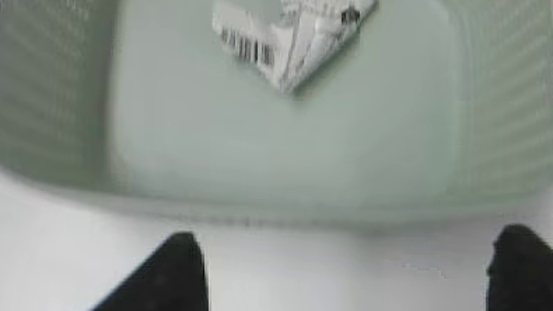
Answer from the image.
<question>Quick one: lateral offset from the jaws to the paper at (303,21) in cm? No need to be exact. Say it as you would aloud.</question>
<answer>left: two centimetres</answer>
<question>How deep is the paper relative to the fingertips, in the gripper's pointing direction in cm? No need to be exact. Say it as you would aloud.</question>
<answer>nineteen centimetres</answer>
